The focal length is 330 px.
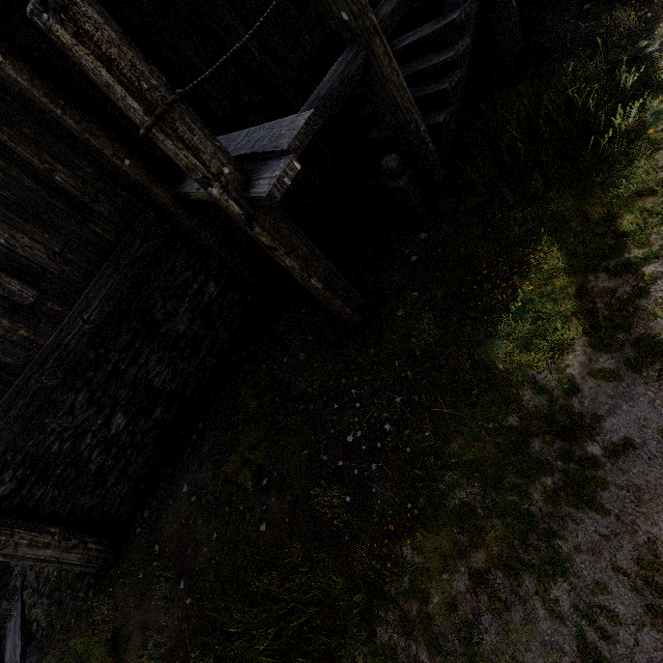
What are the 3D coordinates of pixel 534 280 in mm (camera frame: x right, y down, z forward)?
(2104, -533, 3443)

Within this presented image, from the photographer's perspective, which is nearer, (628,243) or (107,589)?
(628,243)

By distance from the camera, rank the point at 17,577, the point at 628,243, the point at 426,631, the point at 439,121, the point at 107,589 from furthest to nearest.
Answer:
the point at 17,577 > the point at 107,589 > the point at 439,121 > the point at 628,243 > the point at 426,631

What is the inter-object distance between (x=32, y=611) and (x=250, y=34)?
9.26 metres

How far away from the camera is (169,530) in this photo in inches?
197

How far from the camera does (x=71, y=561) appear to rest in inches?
193

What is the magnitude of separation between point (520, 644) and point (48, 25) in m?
5.32

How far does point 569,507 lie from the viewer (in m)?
2.38

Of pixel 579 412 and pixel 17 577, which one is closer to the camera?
pixel 579 412

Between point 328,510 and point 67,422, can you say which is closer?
point 328,510

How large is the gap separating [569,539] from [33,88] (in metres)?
6.61

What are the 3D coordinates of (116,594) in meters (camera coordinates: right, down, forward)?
(-3.25, 3.97, 5.01)

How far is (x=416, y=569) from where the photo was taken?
9.27ft

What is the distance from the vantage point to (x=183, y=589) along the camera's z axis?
439cm

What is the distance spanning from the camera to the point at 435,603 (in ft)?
8.25

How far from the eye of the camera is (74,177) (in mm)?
4172

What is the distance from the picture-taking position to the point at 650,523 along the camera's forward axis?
212 cm

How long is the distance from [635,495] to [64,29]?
199 inches

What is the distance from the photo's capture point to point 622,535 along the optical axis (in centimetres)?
217

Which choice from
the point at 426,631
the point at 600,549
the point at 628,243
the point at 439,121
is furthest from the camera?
the point at 439,121

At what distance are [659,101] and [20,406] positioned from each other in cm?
831

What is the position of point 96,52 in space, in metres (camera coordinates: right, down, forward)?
(-1.71, -2.03, 2.41)

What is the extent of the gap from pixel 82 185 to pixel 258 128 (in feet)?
8.07
